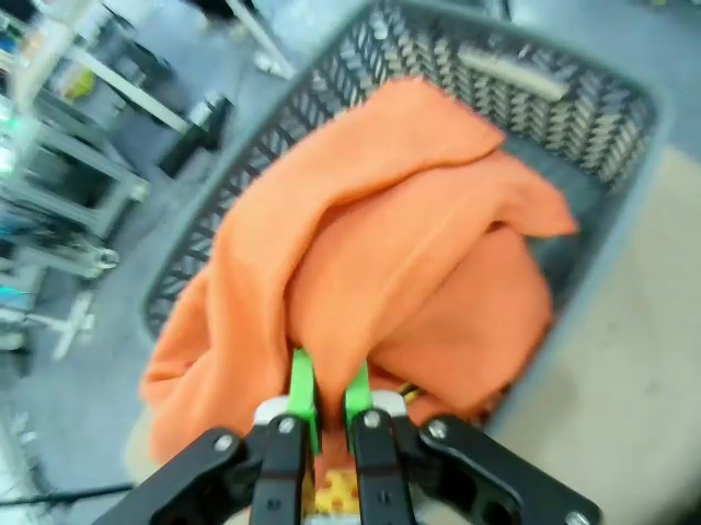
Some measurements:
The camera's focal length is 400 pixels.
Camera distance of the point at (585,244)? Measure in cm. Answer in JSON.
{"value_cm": 26.6}
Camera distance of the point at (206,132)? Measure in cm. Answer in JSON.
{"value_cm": 170.2}
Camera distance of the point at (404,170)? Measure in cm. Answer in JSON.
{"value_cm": 14.6}
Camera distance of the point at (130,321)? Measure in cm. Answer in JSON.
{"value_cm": 167.4}
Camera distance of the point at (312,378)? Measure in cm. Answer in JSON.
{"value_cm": 12.3}
